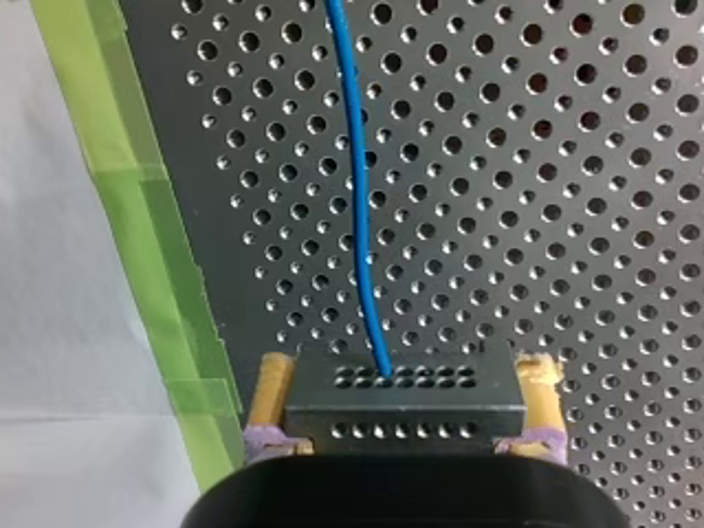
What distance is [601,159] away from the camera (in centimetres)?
29.2

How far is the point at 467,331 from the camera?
0.344 m

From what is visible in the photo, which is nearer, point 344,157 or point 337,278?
point 344,157

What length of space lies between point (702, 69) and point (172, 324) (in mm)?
291

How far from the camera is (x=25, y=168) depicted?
353 millimetres

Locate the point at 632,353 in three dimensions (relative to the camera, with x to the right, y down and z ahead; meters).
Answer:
(0.144, 0.046, 0.331)

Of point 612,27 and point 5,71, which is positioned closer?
point 612,27

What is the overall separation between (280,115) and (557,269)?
151 millimetres

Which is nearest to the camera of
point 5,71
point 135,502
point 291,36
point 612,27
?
point 612,27

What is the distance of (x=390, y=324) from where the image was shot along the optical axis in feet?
1.162

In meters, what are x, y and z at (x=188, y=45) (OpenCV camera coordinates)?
(-0.072, -0.097, 0.304)

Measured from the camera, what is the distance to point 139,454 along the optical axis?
0.430 m

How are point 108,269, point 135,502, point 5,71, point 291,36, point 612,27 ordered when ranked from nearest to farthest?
point 612,27, point 291,36, point 5,71, point 108,269, point 135,502

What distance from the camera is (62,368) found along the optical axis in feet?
1.364

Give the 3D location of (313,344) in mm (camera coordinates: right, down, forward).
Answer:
(-21, 44, 365)

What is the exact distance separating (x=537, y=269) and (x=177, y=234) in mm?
185

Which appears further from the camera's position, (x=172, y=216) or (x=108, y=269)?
(x=108, y=269)

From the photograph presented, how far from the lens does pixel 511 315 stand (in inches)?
13.16

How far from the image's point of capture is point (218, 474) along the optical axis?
423 millimetres

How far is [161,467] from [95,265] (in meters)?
0.144

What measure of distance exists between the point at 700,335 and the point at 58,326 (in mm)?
354

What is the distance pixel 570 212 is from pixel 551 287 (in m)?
0.041

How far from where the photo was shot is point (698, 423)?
0.343 m
